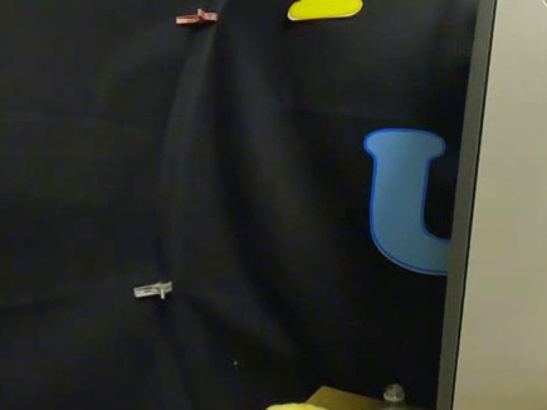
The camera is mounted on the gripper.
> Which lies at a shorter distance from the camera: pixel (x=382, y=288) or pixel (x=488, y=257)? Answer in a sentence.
The nearer to the camera, of pixel (x=382, y=288) and pixel (x=488, y=257), is pixel (x=488, y=257).
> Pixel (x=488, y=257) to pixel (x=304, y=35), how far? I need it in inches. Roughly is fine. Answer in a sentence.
A string stretched from pixel (x=488, y=257) to pixel (x=304, y=35) would measure 29 inches.
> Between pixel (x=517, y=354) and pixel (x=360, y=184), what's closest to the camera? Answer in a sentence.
Weighing pixel (x=517, y=354) against pixel (x=360, y=184) for camera distance, the nearer is pixel (x=517, y=354).
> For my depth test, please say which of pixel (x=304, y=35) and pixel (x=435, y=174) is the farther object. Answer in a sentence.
Comparing pixel (x=304, y=35) with pixel (x=435, y=174), the object at greater depth is pixel (x=304, y=35).
